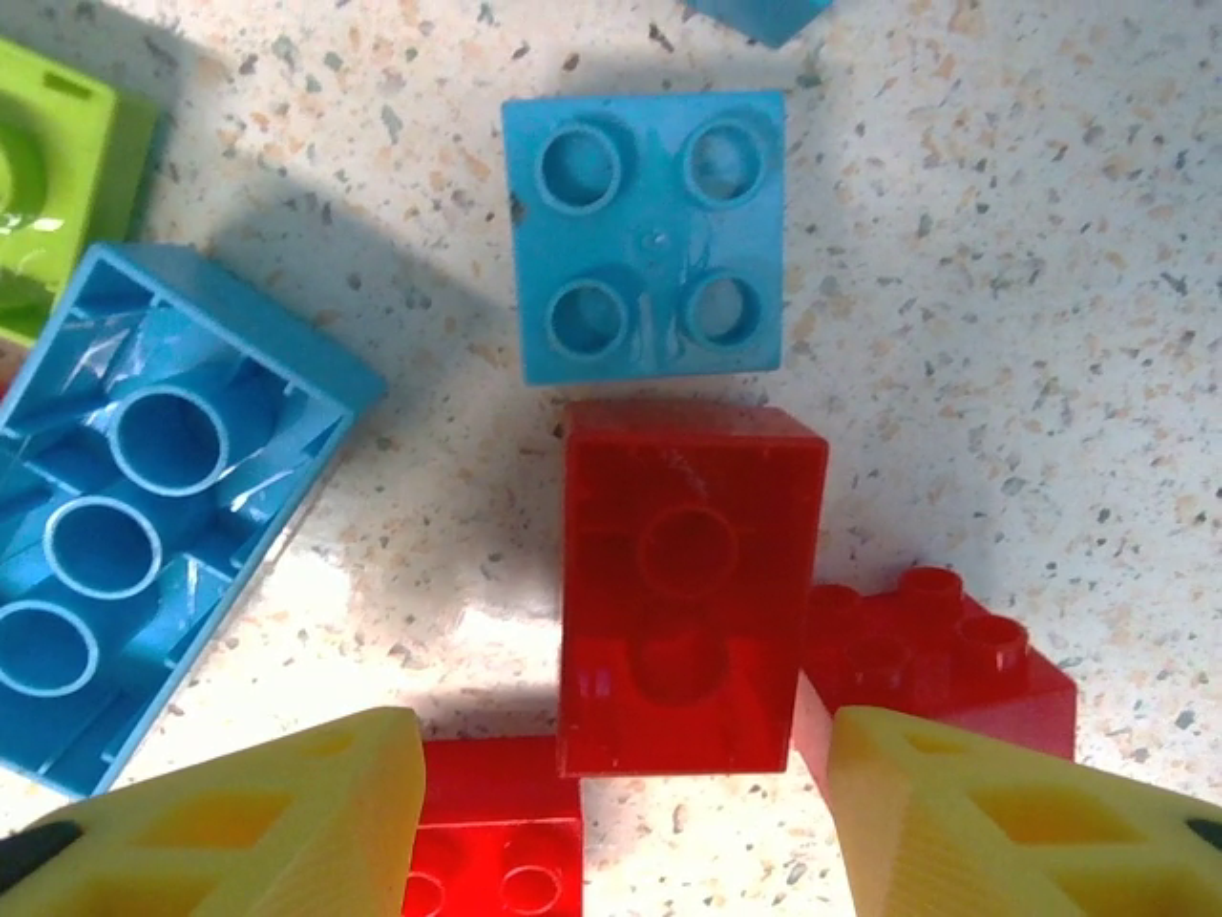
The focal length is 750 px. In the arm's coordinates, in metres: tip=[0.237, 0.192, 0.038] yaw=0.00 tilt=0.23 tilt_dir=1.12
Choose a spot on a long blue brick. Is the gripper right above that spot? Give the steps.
Long blue brick: pixel (163, 516)
Where the gripper would land: (618, 709)
Gap right in the picture ~ -0.054 m
Gap up in the picture ~ 0.030 m
Picture right, in the arm's axes = (cos(yaw), sin(yaw)) = (cos(0.00), sin(0.00)) = (1.000, 0.000)
Picture up, in the arm's axes = (-sin(yaw), cos(yaw)) = (0.000, 1.000)
Move = gap right * picture right + gap up * picture up = -0.054 * (1.000, 0.000) + 0.030 * (0.000, 1.000) = (-0.054, 0.030) m
Target = tip + move = (0.237, 0.192) + (-0.054, 0.030) = (0.183, 0.222) m
Distance to move = sqrt((-0.054)**2 + 0.030**2) = 0.062 m
Lined up (within 0.02 m)? 0.062 >= 0.02, so no
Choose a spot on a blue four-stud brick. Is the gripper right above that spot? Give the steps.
Blue four-stud brick: pixel (652, 234)
Where the gripper would land: (618, 709)
Gap right in the picture ~ 0.005 m
Gap up in the picture ~ 0.061 m
Picture right, in the arm's axes = (cos(yaw), sin(yaw)) = (cos(0.00), sin(0.00)) = (1.000, 0.000)
Picture up, in the arm's axes = (-sin(yaw), cos(yaw)) = (0.000, 1.000)
Move = gap right * picture right + gap up * picture up = 0.005 * (1.000, 0.000) + 0.061 * (0.000, 1.000) = (0.005, 0.061) m
Target = tip + move = (0.237, 0.192) + (0.005, 0.061) = (0.242, 0.253) m
Distance to move = sqrt(0.005**2 + 0.061**2) = 0.061 m
Lined up (within 0.02 m)? 0.061 >= 0.02, so no
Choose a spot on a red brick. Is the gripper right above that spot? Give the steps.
Red brick: pixel (692, 583)
Where the gripper would land: (618, 709)
Gap right in the picture ~ 0.010 m
Gap up in the picture ~ 0.018 m
Picture right, in the arm's axes = (cos(yaw), sin(yaw)) = (cos(0.00), sin(0.00)) = (1.000, 0.000)
Picture up, in the arm's axes = (-sin(yaw), cos(yaw)) = (0.000, 1.000)
Move = gap right * picture right + gap up * picture up = 0.010 * (1.000, 0.000) + 0.018 * (0.000, 1.000) = (0.010, 0.018) m
Target = tip + move = (0.237, 0.192) + (0.010, 0.018) = (0.247, 0.210) m
Distance to move = sqrt(0.010**2 + 0.018**2) = 0.021 m
Lined up (within 0.02 m)? 0.021 >= 0.02, so no
